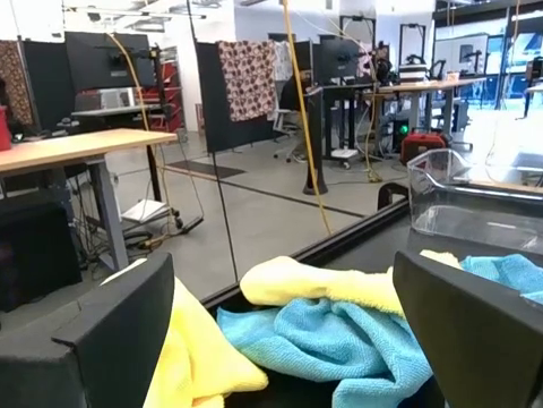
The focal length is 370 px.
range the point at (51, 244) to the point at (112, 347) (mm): 2369
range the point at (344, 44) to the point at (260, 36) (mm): 2214
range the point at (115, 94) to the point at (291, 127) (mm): 2955
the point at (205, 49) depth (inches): 183.7
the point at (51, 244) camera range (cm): 206.3
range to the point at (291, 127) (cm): 507.1
